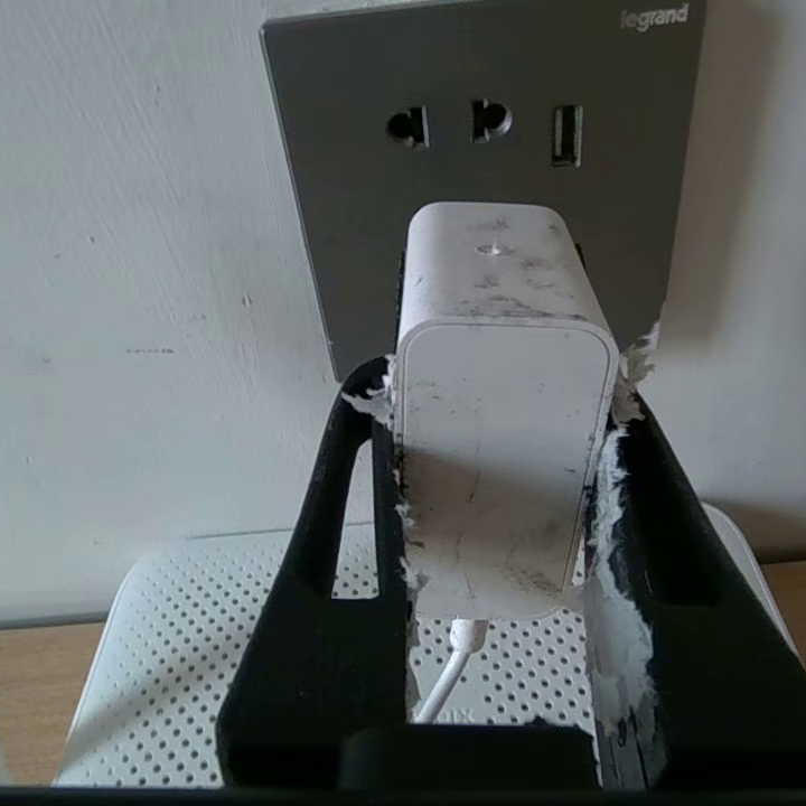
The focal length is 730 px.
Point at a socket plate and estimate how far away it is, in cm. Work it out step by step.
Pixel: (333, 169)
Opposite edges: (295, 198), (685, 157)
Span in the image = √((685 - 295)² + (198 - 157)²) = 392 px
Real span ≈ 8.7 cm
Distance from the camera = focal length × real span / span in the image = 730 × 8.7 / 392 = 16.2 cm
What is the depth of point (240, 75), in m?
0.152
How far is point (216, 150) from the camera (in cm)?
16.2
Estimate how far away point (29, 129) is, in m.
0.156
